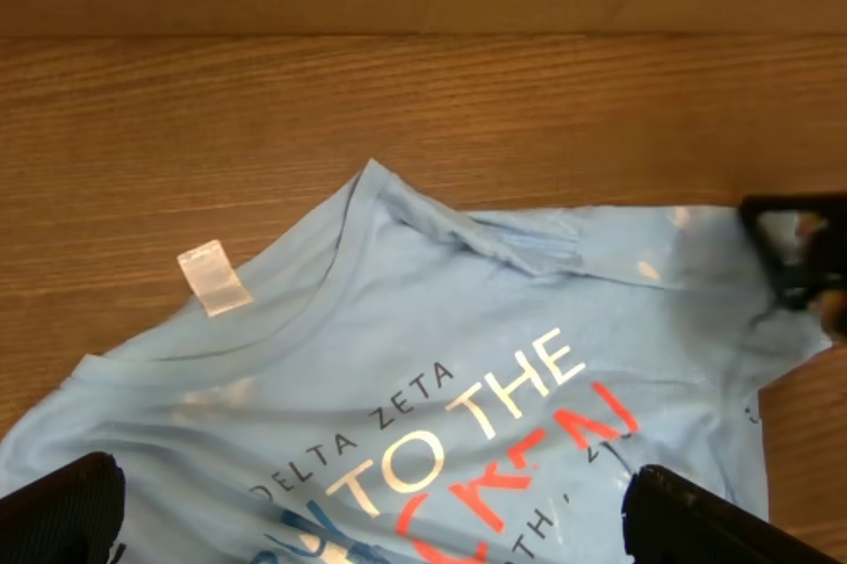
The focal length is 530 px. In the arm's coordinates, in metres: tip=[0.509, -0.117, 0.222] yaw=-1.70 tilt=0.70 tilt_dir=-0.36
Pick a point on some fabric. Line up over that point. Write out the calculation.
Fabric: at (388, 430)
Going straight down, the gripper lands at: (301, 437)
Error right in the picture ≈ 0.051 m
Error up in the picture ≈ 0.004 m
Picture right, in the arm's axes = (cos(yaw), sin(yaw)) = (cos(-1.70), sin(-1.70)) = (-0.129, -0.992)
Picture up, in the arm's axes = (-sin(yaw), cos(yaw)) = (0.992, -0.129)
Move = error right · picture right + error up · picture up = 0.051 · (-0.129, -0.992) + 0.004 · (0.992, -0.129) = (-0.003, -0.051) m
Goal = tip + move = (0.509, -0.117) + (-0.003, -0.051) = (0.506, -0.168) m
Length of the move = √((-0.003)² + (-0.051)²) = 0.051 m
Lined up before the move (within 0.02 m)? 0.051 ≥ 0.02, so no
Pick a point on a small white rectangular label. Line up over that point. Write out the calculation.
Small white rectangular label: at (210, 275)
Going straight down, the gripper lands at: (301, 437)
Error right in the picture ≈ -0.059 m
Error up in the picture ≈ 0.094 m
Picture right, in the arm's axes = (cos(yaw), sin(yaw)) = (cos(-1.70), sin(-1.70)) = (-0.129, -0.992)
Picture up, in the arm's axes = (-sin(yaw), cos(yaw)) = (0.992, -0.129)
Move = error right · picture right + error up · picture up = -0.059 · (-0.129, -0.992) + 0.094 · (0.992, -0.129) = (0.101, 0.046) m
Goal = tip + move = (0.509, -0.117) + (0.101, 0.046) = (0.610, -0.071) m
Length of the move = √(0.101² + 0.046²) = 0.111 m
Lined up before the move (within 0.02 m)? 0.111 ≥ 0.02, so no
